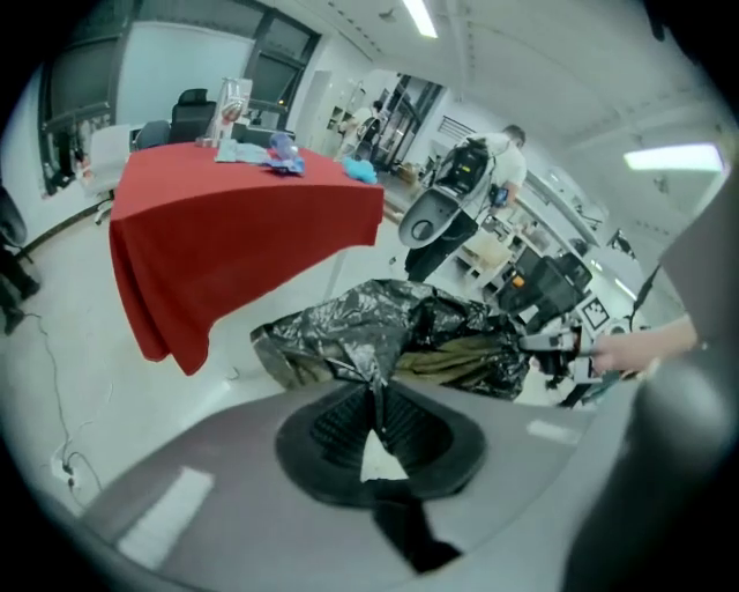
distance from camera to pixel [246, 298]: 40.8 centimeters
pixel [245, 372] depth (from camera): 68.7 centimeters
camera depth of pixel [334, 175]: 50.9 centimeters
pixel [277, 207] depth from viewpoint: 33.1 centimeters
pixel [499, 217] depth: 217.5 centimeters
